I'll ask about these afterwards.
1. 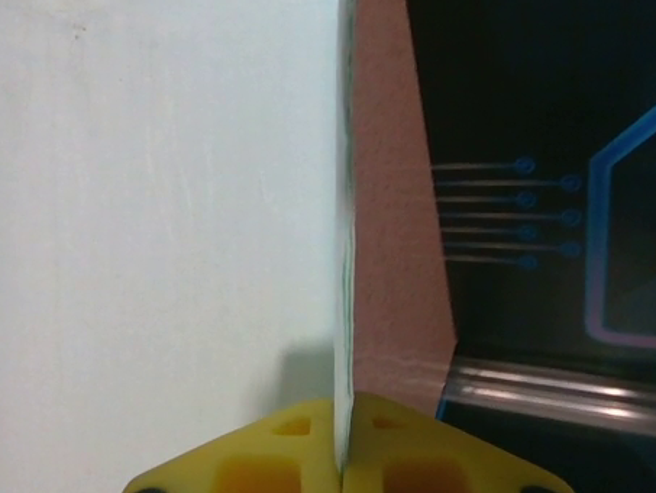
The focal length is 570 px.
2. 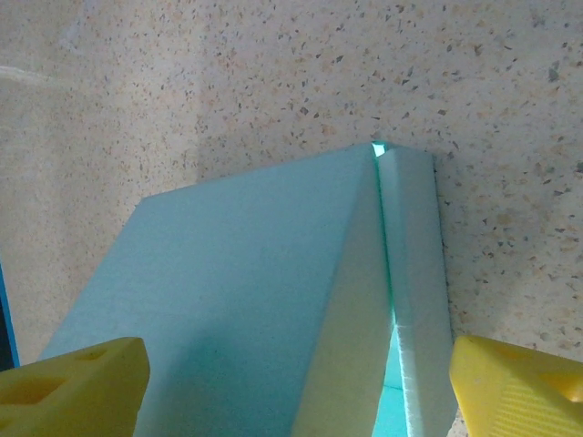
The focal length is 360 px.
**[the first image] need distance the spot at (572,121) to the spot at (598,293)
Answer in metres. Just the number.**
0.190

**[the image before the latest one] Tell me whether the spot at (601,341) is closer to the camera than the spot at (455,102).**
no

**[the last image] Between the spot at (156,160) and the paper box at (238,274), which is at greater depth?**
spot at (156,160)

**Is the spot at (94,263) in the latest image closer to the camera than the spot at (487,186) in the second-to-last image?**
yes

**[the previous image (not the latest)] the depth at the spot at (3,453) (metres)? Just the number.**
0.133

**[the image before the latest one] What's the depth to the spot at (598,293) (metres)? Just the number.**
0.558

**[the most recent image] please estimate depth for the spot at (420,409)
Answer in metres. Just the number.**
0.112

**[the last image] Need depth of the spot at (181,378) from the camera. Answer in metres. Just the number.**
0.100

